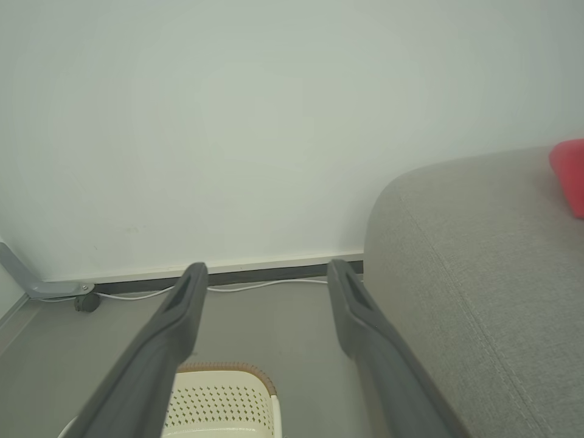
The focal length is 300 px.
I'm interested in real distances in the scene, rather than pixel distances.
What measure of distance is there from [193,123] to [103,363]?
22.89 inches

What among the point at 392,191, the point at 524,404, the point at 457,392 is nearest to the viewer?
the point at 524,404

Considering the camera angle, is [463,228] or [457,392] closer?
[457,392]

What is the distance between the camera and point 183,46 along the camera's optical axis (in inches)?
20.83

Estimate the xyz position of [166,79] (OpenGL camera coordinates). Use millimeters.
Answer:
(-235, 259, -556)

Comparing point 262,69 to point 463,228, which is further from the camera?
point 262,69

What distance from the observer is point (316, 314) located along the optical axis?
69.9 cm

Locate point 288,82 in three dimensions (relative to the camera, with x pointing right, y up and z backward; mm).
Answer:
(-10, 248, -566)

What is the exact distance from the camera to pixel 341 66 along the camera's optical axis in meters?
0.554

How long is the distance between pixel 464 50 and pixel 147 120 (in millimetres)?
587

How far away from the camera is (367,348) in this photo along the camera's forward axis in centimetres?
7.5

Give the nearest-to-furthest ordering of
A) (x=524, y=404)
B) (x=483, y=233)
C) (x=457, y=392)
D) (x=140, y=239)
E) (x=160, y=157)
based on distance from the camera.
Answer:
(x=524, y=404) → (x=457, y=392) → (x=483, y=233) → (x=160, y=157) → (x=140, y=239)

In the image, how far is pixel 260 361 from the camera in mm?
605

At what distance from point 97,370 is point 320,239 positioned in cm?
61.1

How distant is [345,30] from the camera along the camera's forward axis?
525mm

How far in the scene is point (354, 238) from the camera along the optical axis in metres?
0.760

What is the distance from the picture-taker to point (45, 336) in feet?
2.381

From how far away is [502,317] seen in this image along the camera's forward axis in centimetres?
24.2

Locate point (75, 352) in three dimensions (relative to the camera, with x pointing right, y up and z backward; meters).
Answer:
(-0.543, -0.333, -0.672)

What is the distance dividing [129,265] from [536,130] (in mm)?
995

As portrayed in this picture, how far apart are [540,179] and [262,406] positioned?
46.7 cm

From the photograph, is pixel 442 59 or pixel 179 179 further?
pixel 179 179

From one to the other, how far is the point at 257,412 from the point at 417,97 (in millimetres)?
615
